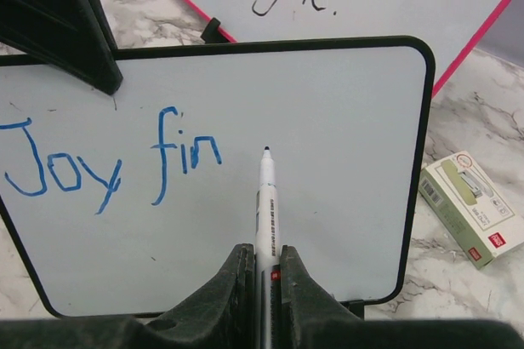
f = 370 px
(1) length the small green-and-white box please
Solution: Estimated 0.109 metres.
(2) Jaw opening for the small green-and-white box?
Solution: 0.061 metres
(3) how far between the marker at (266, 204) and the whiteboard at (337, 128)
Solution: Looks like 0.108 metres.
